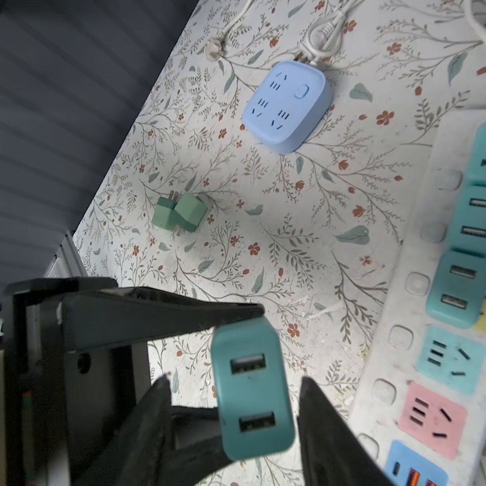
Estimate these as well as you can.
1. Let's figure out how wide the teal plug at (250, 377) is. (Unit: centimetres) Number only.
2.5
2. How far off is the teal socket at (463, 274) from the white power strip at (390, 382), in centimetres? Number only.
9.7
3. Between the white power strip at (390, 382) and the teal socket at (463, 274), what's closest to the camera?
teal socket
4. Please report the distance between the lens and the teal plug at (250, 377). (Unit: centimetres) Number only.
9.6
